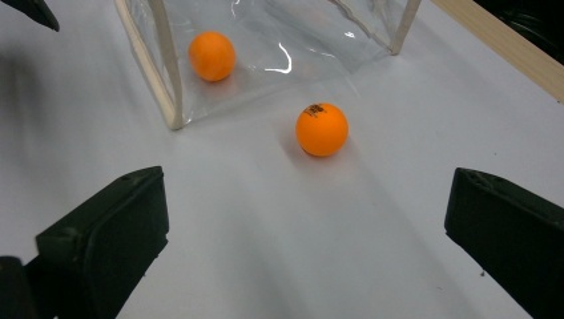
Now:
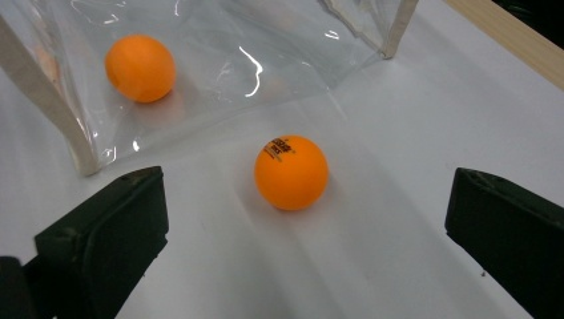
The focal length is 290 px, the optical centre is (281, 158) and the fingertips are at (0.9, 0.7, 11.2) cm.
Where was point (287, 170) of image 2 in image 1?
[320, 124]
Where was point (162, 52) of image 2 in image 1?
[227, 45]
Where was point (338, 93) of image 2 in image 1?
[354, 79]
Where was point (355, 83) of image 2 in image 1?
[368, 71]
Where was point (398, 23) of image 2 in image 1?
[402, 26]
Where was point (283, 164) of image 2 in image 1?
[318, 119]
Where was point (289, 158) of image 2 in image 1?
[322, 116]
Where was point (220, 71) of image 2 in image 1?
[266, 59]
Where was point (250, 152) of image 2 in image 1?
[291, 116]
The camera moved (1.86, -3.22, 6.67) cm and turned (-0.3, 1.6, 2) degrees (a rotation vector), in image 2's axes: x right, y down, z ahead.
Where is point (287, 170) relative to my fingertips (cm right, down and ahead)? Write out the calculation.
Match in image 1: (320, 124)
Lens distortion: small
Without the rotation = (320, 124) rotated by (0.3, -1.6, -2) degrees = (311, 121)
Parallax in y = 121 − 170 = -49 px
Pixels from centre = 121 − 158 = -37 px
Depth = (focal length × move down − pixels from centre × move ahead) ÷ parallax = (290 × (-3.22) − (-37) × 6.67) ÷ (-49) = (-933.8 − (-246.79)) ÷ (-49) = -687.01 ÷ (-49) = 14.0 cm
Right of the camera = (x − centre x) × depth ÷ focal length = (287 − 281) × 14.0 ÷ 290 = 0.3 cm
Down from the camera = (y − centre y) × depth ÷ focal length = (170 − 158) × 14.0 ÷ 290 = 0.6 cm
From the fingertips = (right, down, depth) − fingertips = (0.3, 0.6, 14.0) − (0.9, 0.7, 11.2) = (-0.6, -0.1, 2.8) cm
If I closed now, would that point be between the fingertips? no
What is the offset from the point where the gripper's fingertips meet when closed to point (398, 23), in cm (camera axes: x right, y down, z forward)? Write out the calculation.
Match in image 1: (402, 26)
Lens distortion: small, but the parallax is too slight for a reliable depth
Depth ≈ 20.8 cm
Right of the camera ≈ 8.5 cm
Down from the camera ≈ -9.8 cm
From the fingertips = (right, down, depth) − fingertips = (8.5, -9.8, 20.8) − (0.9, 0.7, 11.2) = (7.6, -10.5, 9.6) cm
If I closed now, would that point be between the fingertips? no
